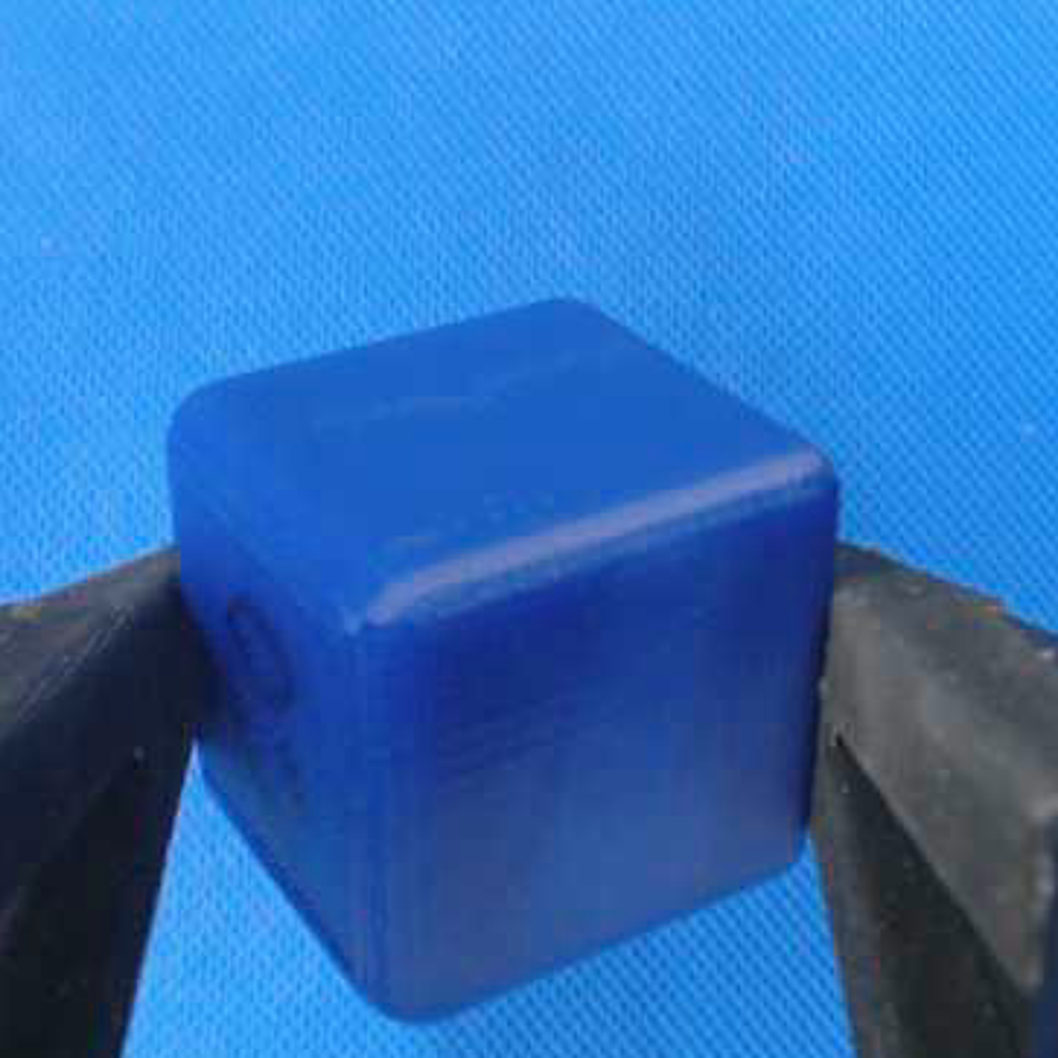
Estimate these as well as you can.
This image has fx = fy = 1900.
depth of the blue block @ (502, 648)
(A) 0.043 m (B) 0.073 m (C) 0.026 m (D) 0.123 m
D
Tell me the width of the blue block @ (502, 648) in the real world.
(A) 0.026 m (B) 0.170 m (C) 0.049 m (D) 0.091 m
C
